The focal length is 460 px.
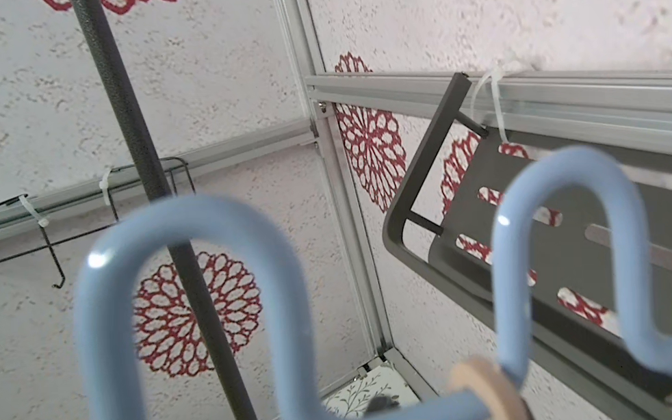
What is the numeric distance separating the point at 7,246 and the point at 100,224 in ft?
0.290

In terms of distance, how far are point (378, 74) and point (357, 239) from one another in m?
0.344

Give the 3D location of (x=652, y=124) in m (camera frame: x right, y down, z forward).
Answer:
(0.145, -0.036, 0.182)

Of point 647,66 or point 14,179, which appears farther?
point 14,179

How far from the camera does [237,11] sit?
66.0 cm

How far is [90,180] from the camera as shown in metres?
0.647

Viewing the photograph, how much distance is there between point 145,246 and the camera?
7.3 centimetres

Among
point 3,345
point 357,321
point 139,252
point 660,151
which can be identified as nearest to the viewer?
point 139,252

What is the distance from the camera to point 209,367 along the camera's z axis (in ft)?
2.521

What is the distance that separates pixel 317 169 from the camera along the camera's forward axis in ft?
2.444

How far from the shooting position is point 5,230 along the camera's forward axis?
62.0cm

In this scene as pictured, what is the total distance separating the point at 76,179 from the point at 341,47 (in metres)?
0.357

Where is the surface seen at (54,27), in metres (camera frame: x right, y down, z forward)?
(-0.315, -0.202, 0.610)

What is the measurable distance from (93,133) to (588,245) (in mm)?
613

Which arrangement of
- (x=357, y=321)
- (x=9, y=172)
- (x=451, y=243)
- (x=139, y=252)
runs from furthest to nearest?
1. (x=357, y=321)
2. (x=9, y=172)
3. (x=451, y=243)
4. (x=139, y=252)

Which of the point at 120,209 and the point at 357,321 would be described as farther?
the point at 357,321

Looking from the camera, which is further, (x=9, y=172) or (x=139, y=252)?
(x=9, y=172)

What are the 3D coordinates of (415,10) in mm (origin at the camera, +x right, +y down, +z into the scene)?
(71, -168, 395)

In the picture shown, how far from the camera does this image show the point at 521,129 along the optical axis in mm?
267

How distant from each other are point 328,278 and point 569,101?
1.999 ft

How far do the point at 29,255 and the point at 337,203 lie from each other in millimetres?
376

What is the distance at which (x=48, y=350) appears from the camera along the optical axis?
69.5 cm

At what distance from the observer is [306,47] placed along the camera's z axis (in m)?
0.673
